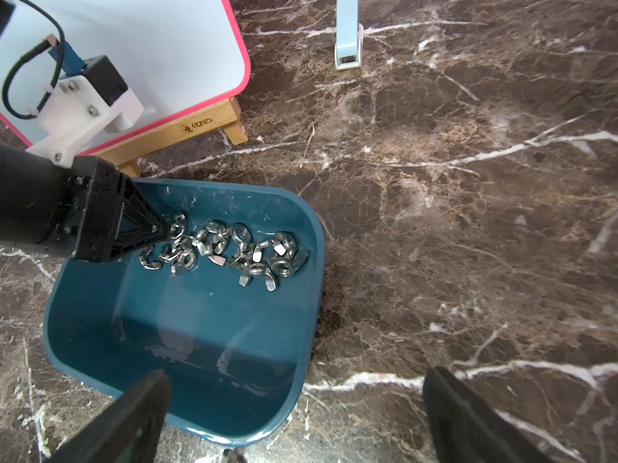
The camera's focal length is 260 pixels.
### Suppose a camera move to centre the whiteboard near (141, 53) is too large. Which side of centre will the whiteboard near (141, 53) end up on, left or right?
Right

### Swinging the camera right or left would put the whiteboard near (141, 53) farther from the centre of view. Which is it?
Right

